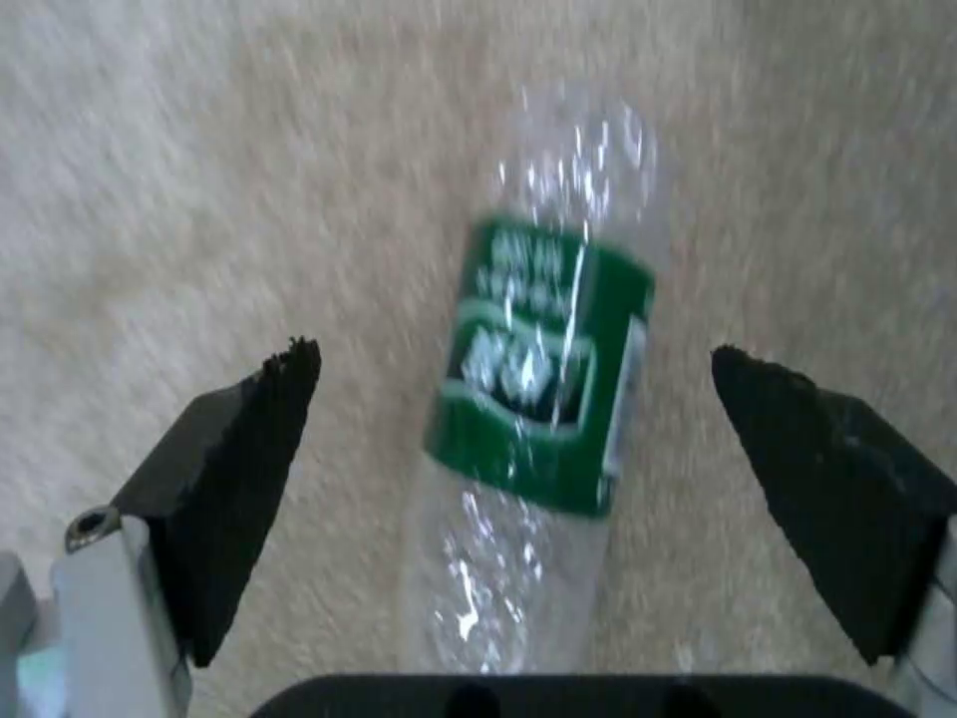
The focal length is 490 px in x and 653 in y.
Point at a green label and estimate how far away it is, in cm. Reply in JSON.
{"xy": [546, 352], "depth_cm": 13.1}
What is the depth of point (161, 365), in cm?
19.4
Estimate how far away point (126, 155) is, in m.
0.204
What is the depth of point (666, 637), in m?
0.178
